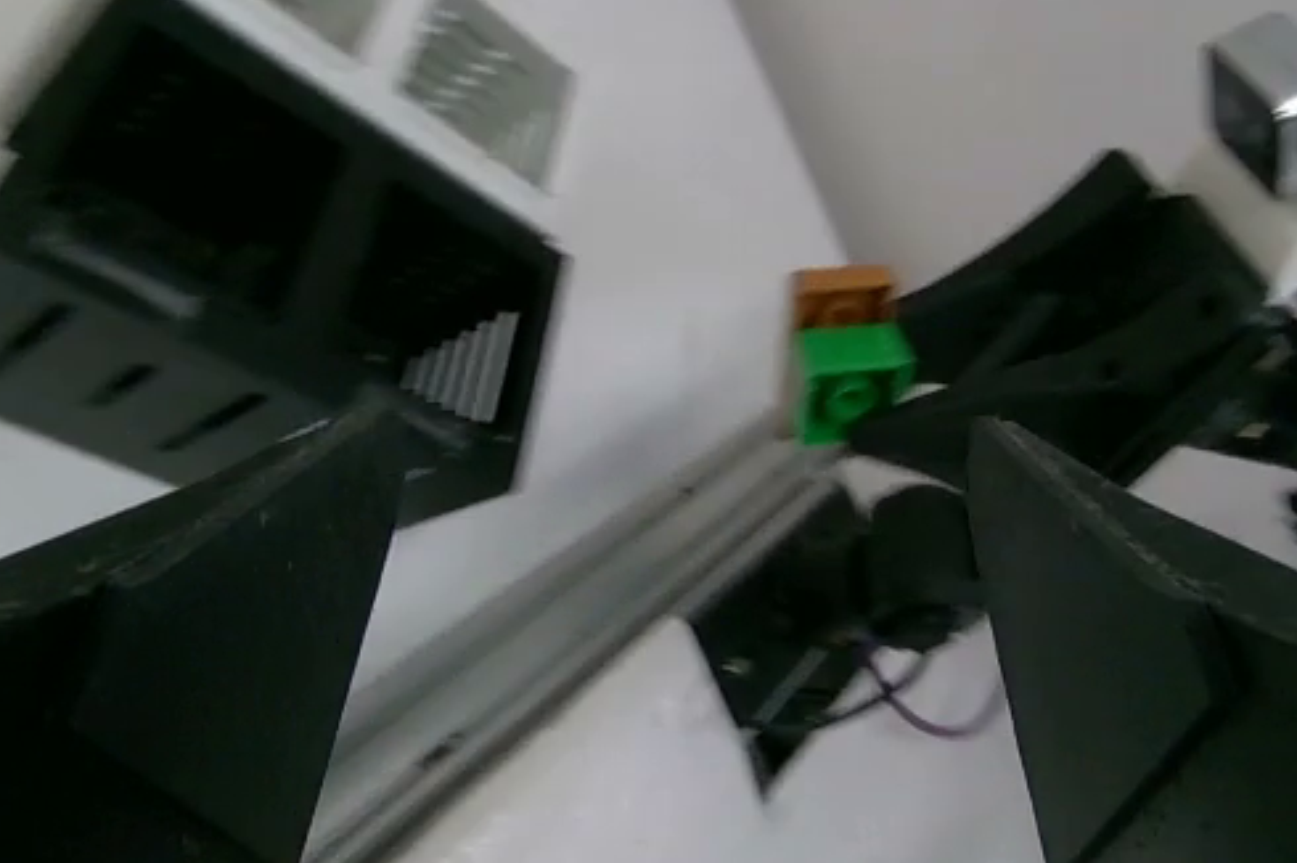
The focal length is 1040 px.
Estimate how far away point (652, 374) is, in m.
0.642
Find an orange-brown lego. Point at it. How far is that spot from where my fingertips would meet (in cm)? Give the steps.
Where the fingertips would meet: at (677, 433), depth: about 14.9 cm
Orange-brown lego: at (829, 295), depth: about 31.0 cm
Forward = object depth - fingertip depth = 31.0 - 14.9 = 16.1 cm
Right of the fingertips: about 3.9 cm
Down from the fingertips: about -2.3 cm
Straight-line distance = sqrt(forward^2 + right^2 + down^2) = sqrt(16.1^2 + 3.9^2 + (-2.3)^2) = 16.7 cm
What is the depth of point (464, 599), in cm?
49.6
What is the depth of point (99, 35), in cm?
30.6
